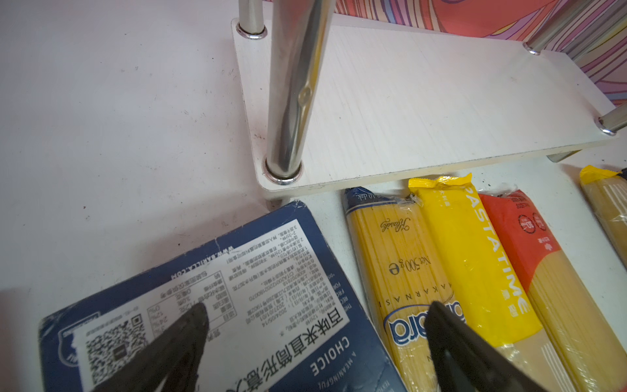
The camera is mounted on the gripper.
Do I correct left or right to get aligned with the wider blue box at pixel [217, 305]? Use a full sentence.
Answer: The side of the gripper that the wider blue box at pixel [217, 305] is on is the left.
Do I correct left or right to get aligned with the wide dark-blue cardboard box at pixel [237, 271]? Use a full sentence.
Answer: The side of the gripper that the wide dark-blue cardboard box at pixel [237, 271] is on is the left.
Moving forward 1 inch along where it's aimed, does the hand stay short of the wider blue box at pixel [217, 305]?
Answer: No
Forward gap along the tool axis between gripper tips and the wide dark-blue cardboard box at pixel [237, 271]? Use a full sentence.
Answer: The along-axis distance from the fingertips to the wide dark-blue cardboard box at pixel [237, 271] works out to 3.0 centimeters.
